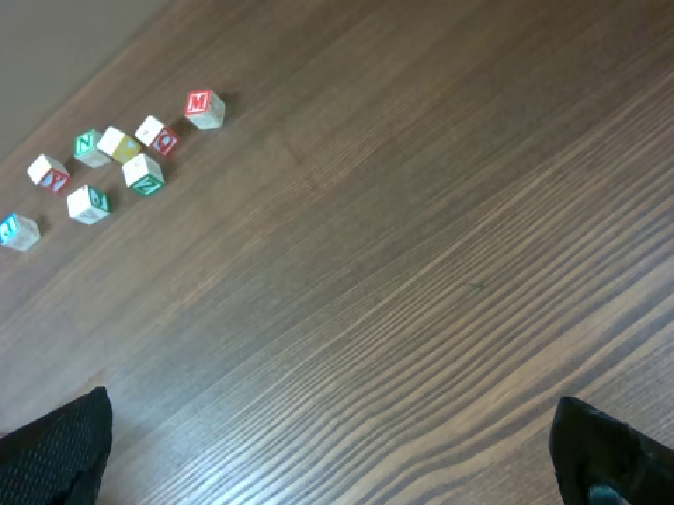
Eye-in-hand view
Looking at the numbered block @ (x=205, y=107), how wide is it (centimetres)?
4.2

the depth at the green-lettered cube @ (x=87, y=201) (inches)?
20.2

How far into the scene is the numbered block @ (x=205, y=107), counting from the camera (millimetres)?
495

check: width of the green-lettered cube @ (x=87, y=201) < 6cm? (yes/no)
Yes.

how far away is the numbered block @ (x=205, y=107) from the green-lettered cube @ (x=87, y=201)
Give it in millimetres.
172

